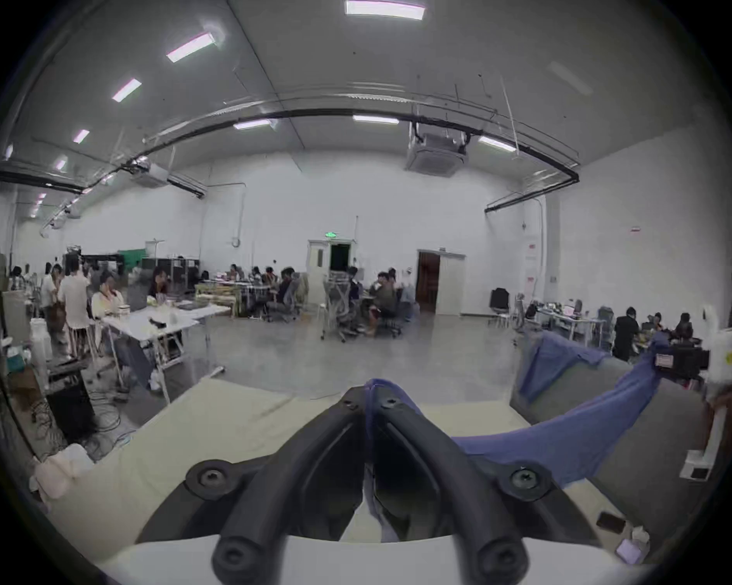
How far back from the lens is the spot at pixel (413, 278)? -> The camera is 23.1 ft from the spot at pixel (413, 278).
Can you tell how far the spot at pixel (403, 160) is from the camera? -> I'd estimate 21.8 ft.
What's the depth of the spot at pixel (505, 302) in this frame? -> Looks like 19.6 ft.
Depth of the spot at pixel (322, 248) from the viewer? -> It's 22.8 ft away.
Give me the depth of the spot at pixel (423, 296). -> About 23.4 ft.
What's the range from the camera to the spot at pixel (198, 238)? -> Looks like 22.2 ft.
